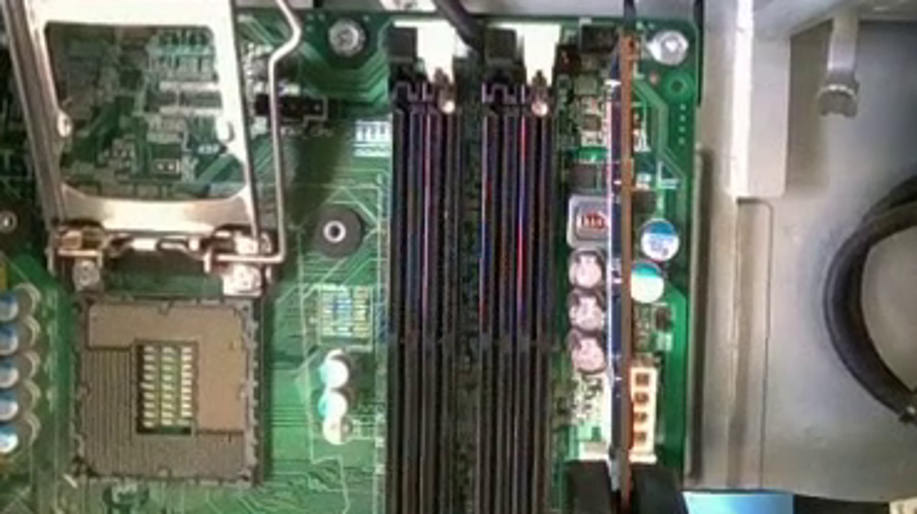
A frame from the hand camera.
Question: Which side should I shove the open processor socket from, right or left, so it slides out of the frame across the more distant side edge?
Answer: left

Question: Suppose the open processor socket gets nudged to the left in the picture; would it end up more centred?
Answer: no

